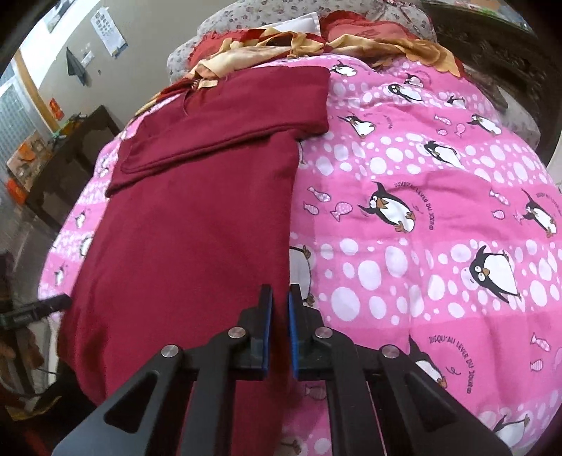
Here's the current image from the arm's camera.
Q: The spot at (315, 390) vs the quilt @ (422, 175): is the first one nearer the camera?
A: yes
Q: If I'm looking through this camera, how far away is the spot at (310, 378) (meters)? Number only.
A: 0.066
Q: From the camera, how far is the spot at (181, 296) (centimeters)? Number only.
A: 15.2
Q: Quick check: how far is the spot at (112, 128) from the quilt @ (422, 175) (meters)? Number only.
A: 2.233
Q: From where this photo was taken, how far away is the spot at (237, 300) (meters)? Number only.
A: 0.141
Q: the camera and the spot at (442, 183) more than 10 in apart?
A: no
